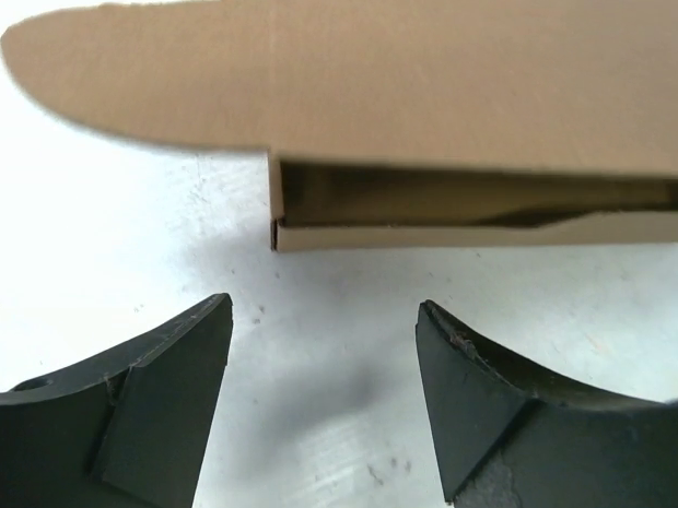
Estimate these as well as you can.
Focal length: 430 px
The z-distance from the camera to the surface at x=33, y=364 is 8.0 inches.
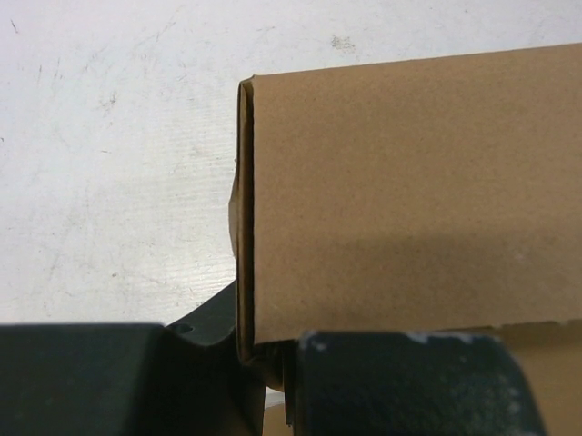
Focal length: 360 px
The z-distance from the camera to the surface at x=256, y=103 is 2.9 inches.
